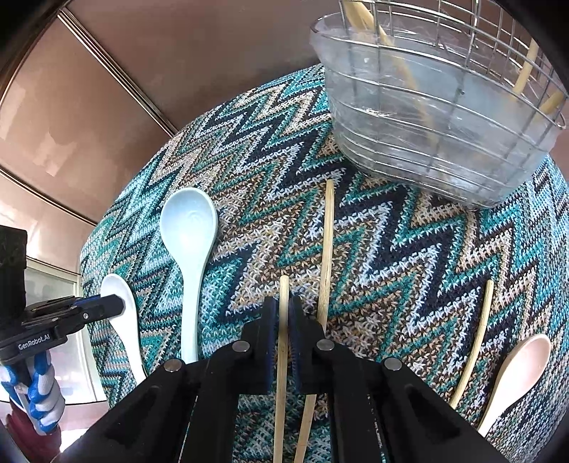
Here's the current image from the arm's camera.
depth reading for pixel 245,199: 152 mm
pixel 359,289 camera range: 114 mm
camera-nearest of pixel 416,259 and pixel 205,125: Pixel 416,259
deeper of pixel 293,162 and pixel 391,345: Pixel 293,162
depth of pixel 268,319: 97 mm
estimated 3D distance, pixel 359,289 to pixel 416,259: 39 mm
